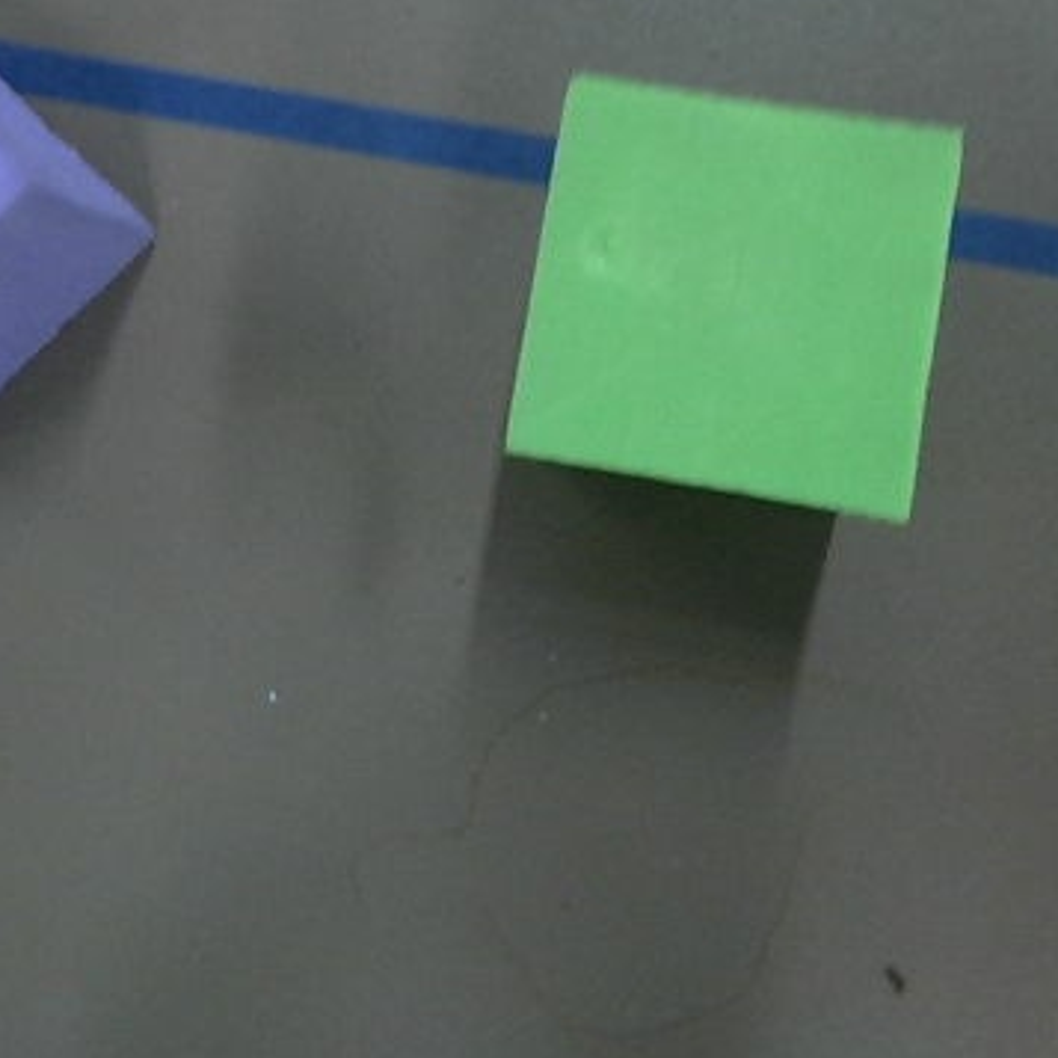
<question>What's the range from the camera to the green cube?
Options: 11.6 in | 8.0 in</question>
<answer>8.0 in</answer>
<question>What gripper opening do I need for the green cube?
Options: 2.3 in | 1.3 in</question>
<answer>2.3 in</answer>
